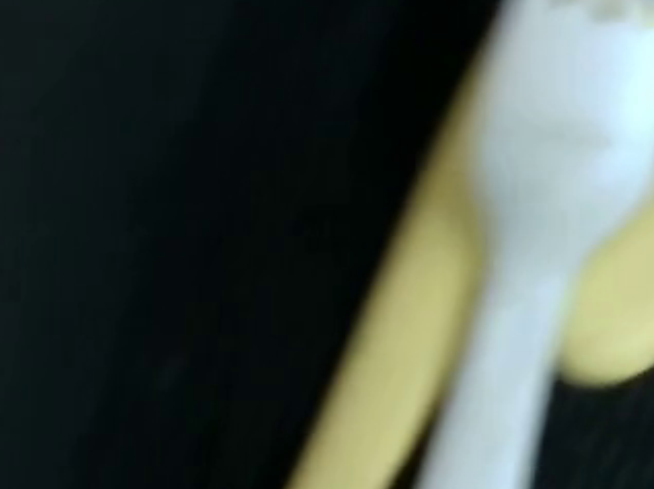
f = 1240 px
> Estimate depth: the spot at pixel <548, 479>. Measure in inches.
~7.3 inches
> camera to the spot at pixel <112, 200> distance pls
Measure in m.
~0.191 metres
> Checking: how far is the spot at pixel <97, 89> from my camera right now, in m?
~0.191 metres
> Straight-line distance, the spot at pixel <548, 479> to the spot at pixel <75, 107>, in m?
~0.091 metres
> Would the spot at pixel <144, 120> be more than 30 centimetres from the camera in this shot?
no
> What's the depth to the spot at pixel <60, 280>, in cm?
~19.2 centimetres
